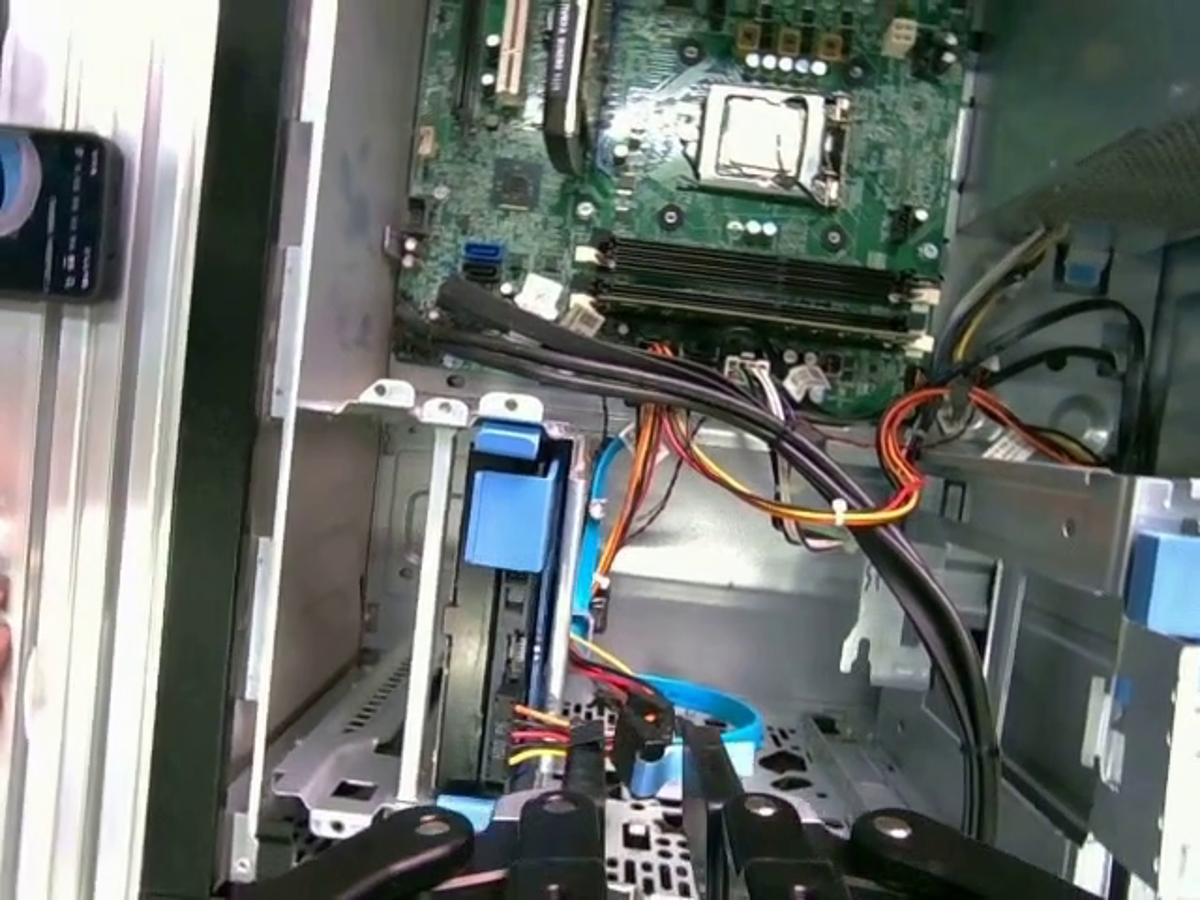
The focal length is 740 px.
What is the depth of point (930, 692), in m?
0.307
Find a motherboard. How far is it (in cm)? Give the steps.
Pixel: (709, 179)
Edge pixels: (415, 150), (946, 213)
Apparent size = sqrt((946 - 415)^2 + (213 - 150)^2) = 535 px
Actual size: about 24.2 cm
Distance from the camera = focal length * actual size / apparent size = 740 * 24.2 / 535 = 33.5 cm
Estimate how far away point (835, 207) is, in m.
0.335
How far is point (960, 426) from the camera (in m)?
0.336
